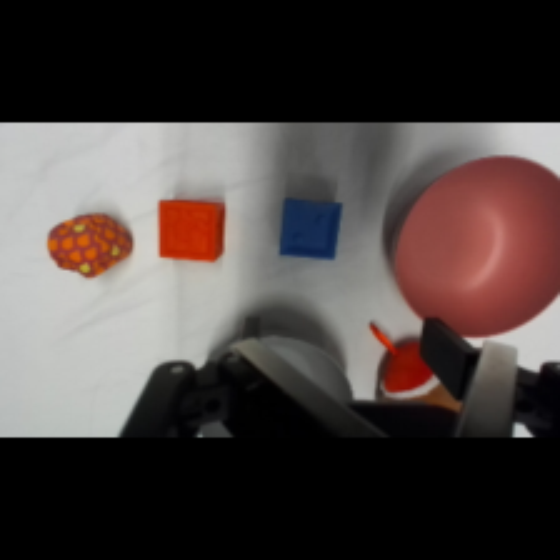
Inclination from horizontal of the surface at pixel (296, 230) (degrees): 1
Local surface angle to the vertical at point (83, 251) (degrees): 73
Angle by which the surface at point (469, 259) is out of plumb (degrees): 88
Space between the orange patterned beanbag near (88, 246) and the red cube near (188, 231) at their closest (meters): 0.050
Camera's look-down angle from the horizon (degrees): 77
